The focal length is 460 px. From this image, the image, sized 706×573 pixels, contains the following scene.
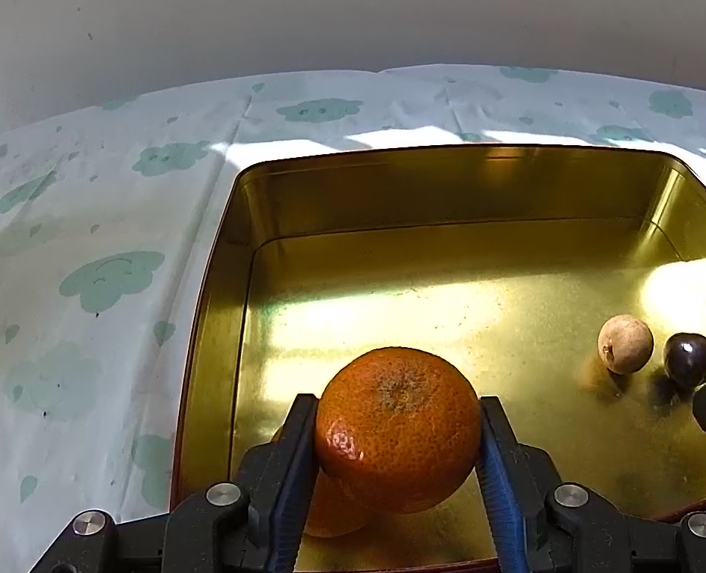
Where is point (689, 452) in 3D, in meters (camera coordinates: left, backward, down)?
(-0.135, -0.141, 0.069)

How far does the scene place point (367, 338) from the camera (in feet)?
0.645

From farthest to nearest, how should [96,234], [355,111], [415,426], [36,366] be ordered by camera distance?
[355,111], [96,234], [36,366], [415,426]

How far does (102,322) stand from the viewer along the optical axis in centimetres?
21.4

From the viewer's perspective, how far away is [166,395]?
0.182m

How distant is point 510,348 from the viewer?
0.187m

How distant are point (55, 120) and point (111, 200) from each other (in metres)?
0.236

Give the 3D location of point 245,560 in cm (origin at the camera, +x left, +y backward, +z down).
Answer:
(1.9, -6.6, 4.6)

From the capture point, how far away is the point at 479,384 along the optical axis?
0.579ft

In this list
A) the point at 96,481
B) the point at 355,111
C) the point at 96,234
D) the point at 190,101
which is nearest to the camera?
the point at 96,481

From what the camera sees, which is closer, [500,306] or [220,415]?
[220,415]

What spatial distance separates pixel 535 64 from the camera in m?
0.503

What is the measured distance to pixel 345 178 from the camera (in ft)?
0.714

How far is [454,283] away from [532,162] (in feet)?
0.243

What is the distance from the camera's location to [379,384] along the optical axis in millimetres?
101

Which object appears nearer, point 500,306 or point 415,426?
point 415,426

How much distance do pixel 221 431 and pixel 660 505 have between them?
6.54 inches

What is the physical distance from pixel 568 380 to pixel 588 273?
68 mm

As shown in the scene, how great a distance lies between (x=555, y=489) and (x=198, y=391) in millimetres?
106

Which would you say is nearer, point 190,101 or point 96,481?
point 96,481

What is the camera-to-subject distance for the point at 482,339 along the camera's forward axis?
191mm

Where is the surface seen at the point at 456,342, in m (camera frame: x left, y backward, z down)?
(-0.044, -0.191, 0.024)

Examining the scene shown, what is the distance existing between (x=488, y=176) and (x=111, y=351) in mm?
206
